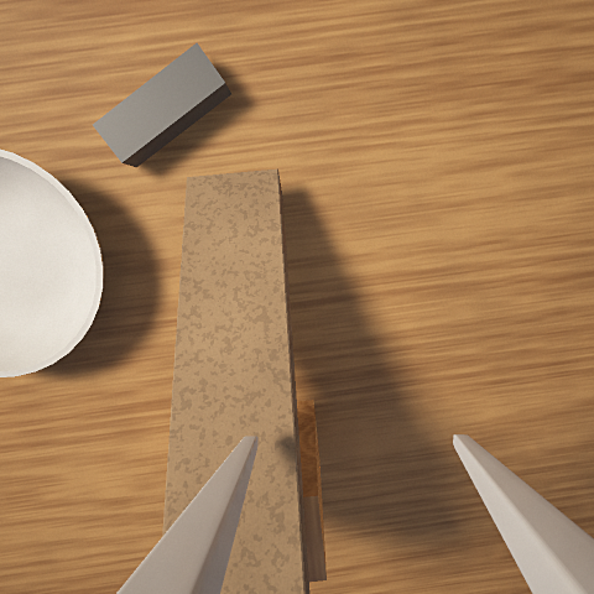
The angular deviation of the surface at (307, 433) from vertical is 0°.
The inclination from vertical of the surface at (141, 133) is 90°.
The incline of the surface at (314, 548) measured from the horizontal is 0°.
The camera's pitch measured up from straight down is 10°.
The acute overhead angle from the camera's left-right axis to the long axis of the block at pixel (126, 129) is 36°.
